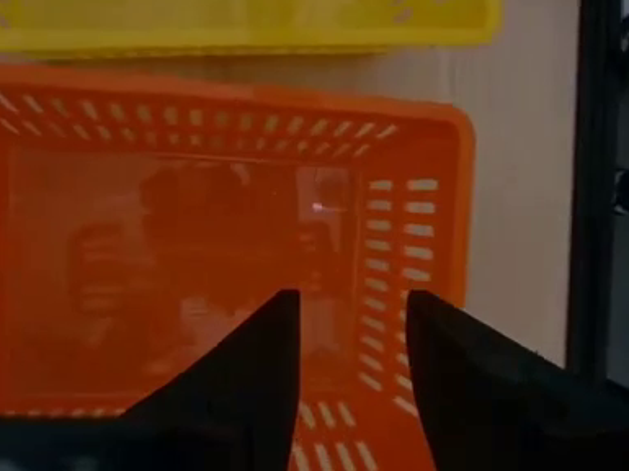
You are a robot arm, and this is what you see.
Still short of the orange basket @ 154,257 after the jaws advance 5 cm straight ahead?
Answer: yes
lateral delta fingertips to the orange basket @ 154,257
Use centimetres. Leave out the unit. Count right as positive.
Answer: -6.5
